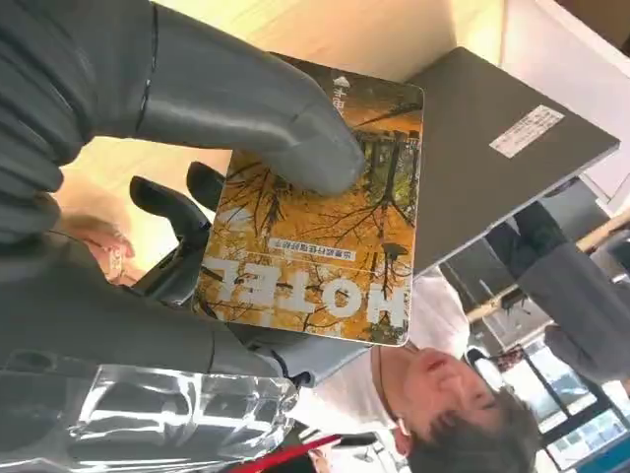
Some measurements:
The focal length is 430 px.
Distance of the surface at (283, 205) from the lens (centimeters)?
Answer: 11.9 cm
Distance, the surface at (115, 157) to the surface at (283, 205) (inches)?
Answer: 13.9 in
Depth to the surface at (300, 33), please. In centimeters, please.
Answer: 39.1 cm
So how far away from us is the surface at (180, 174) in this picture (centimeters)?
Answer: 47.9 cm
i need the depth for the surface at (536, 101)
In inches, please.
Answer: 16.0 in
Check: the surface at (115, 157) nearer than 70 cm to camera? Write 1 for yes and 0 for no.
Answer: 1
